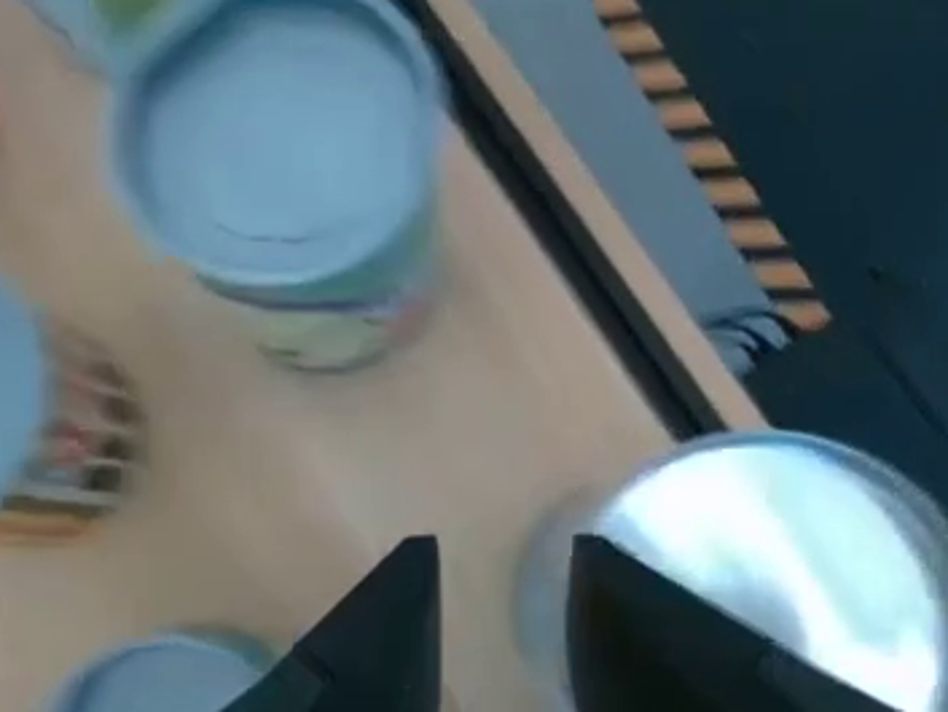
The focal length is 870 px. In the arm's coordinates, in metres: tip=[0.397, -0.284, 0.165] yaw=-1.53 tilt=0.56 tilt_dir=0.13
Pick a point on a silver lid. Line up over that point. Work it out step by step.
Silver lid: pixel (772, 517)
Where the gripper would land: (485, 595)
Gap right in the picture ~ 0.044 m
Gap up in the picture ~ 0.011 m
Picture right, in the arm's axes = (cos(yaw), sin(yaw)) = (cos(-1.53), sin(-1.53)) = (0.041, -0.999)
Picture up, in the arm's axes = (-sin(yaw), cos(yaw)) = (0.999, 0.041)
Move = gap right * picture right + gap up * picture up = 0.044 * (0.041, -0.999) + 0.011 * (0.999, 0.041) = (0.013, -0.044) m
Goal = tip + move = (0.397, -0.284) + (0.013, -0.044) = (0.410, -0.328) m
Distance to move = sqrt(0.013**2 + (-0.044)**2) = 0.046 m
Lined up before the move (within 0.02 m)? 0.046 >= 0.02, so no
